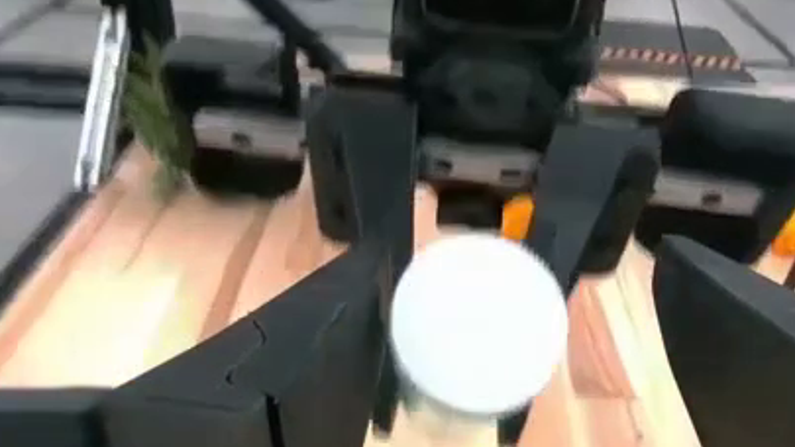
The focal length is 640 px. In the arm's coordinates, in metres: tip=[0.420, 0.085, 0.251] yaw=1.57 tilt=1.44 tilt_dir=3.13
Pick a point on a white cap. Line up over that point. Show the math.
White cap: at (477, 324)
Going straight down, the gripper lands: below the image
Offset right in the image ≈ -0.009 m
Offset up in the image ≈ -0.017 m (as if seen from straight overhead; perspective puts the point's pixel above the landing spot)
Image right, in the arm's axes = (cos(yaw), sin(yaw)) = (cos(1.57), sin(1.57)) = (0.001, 1.000)
Image up, in the arm's axes = (-sin(yaw), cos(yaw)) = (-1.000, 0.001)
Move = offset right × image right + offset up × image up = -0.009 × (0.001, 1.000) + (-0.017) × (-1.000, 0.001) = (0.017, -0.009) m
Target = tip + move = (0.420, 0.085) + (0.017, -0.009) = (0.437, 0.076) m
Length of the move = √(0.017² + (-0.009)²) = 0.019 m
Lined up before moving (within 0.02 m)? 0.019 < 0.02, so yes
